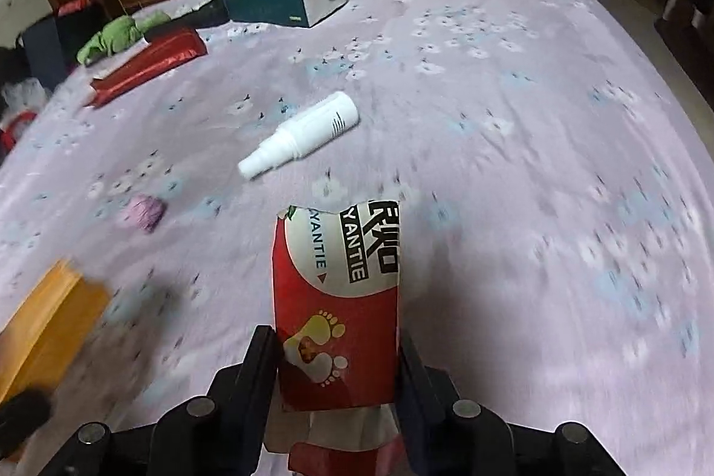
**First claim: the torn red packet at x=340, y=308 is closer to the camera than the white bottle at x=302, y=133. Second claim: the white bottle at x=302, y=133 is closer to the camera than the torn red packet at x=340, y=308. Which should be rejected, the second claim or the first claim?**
the second claim

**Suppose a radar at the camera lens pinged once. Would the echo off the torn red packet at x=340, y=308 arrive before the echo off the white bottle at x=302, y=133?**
yes

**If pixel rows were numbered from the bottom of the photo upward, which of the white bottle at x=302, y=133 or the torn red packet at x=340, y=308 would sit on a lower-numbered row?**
the torn red packet

